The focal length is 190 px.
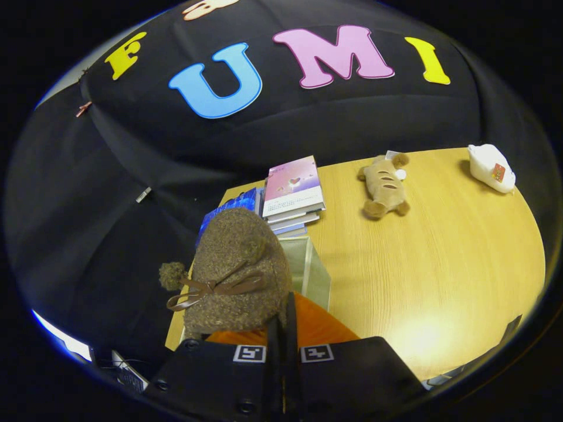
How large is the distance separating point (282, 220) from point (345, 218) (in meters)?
0.168

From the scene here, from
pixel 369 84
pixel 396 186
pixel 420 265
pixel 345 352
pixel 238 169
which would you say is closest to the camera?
pixel 345 352

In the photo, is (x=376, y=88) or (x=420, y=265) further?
(x=376, y=88)

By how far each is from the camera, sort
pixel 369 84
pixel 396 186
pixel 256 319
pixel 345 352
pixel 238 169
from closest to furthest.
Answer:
1. pixel 345 352
2. pixel 256 319
3. pixel 396 186
4. pixel 369 84
5. pixel 238 169

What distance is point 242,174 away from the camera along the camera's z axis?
831mm

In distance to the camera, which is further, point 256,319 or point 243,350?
point 256,319

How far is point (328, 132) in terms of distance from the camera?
2.099 ft

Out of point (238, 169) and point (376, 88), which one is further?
point (238, 169)

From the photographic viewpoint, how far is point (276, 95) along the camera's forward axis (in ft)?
1.793

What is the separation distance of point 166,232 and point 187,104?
708 millimetres

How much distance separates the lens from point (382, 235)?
402 millimetres

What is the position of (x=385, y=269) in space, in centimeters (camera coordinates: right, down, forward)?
(21.6, 13.7, 34.0)

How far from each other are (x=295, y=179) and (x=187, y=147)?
0.532 m

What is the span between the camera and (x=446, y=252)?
0.293 metres

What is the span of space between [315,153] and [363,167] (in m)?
0.224

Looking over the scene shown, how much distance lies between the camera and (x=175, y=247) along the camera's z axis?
0.882 metres

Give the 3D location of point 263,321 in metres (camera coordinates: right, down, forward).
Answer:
(-0.011, 0.075, 0.096)

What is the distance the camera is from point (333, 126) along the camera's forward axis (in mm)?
621

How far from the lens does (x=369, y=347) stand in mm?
56

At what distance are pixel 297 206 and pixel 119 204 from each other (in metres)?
0.827

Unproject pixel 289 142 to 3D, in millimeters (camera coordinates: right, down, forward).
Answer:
(29, -299, 691)

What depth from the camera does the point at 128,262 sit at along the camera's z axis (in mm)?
638

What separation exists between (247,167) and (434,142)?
83.4 centimetres
